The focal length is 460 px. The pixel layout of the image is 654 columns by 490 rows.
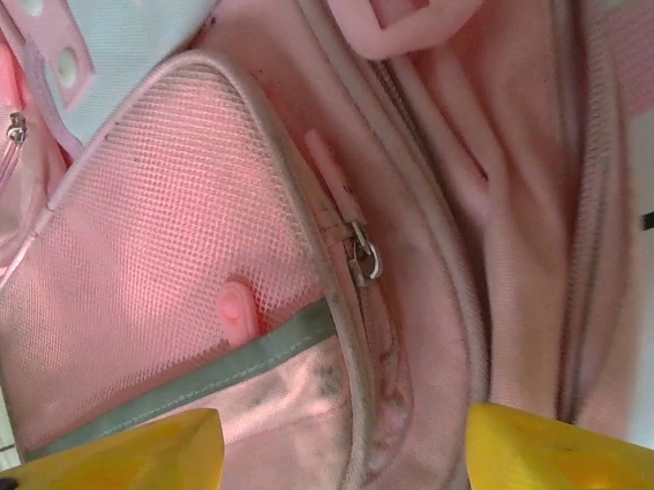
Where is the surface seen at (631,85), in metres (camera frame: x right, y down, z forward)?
(0.077, -0.040, 0.114)

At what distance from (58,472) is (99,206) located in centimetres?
12.0

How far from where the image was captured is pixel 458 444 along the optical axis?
0.392 feet

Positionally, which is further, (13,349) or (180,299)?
(13,349)

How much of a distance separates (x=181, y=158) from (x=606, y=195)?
11.8cm

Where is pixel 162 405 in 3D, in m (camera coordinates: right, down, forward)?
(-0.056, 0.054, 0.153)

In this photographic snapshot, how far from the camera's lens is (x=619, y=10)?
4.47 inches

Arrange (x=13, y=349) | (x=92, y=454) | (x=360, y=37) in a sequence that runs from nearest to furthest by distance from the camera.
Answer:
(x=92, y=454), (x=360, y=37), (x=13, y=349)

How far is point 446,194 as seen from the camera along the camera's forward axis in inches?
4.96

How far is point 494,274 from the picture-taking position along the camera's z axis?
0.12m

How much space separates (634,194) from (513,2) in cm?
5.9

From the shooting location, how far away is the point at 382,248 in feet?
0.42

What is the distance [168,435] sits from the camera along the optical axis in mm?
77

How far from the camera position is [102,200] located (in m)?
0.17

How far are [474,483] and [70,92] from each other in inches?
7.54

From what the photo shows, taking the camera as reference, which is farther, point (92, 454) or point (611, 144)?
point (611, 144)

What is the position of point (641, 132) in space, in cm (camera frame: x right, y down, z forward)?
(8.0, -2.9, 11.5)

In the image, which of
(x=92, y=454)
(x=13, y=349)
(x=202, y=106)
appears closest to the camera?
(x=92, y=454)

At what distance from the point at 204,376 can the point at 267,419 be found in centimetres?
2.6

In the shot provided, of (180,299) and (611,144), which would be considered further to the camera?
(180,299)

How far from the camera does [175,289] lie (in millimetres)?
149

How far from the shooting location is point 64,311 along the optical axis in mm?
199

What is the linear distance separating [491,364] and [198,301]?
0.291ft
